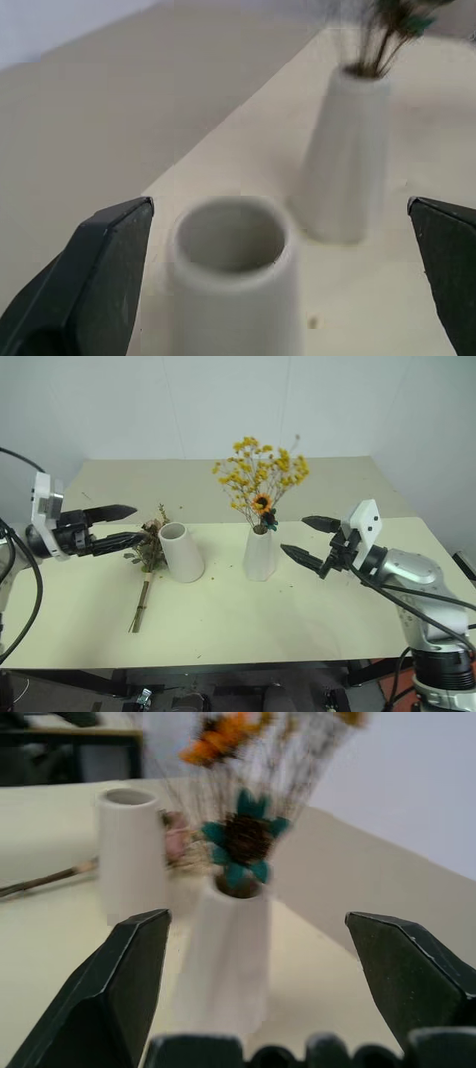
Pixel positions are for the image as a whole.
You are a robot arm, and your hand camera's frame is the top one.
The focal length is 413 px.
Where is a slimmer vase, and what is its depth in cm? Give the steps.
Pixel: (345, 169)
Edge pixels: (320, 240), (380, 70)
Span in pixels = √((380 - 320)² + (240 - 70)²) = 180 px
Real span ≈ 14.3 cm
Distance = focal length × real span / span in pixels = 413 × 14.3 / 180 = 32.8 cm
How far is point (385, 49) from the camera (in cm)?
27.5
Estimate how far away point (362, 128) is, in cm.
28.5
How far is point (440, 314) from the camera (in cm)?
8.9
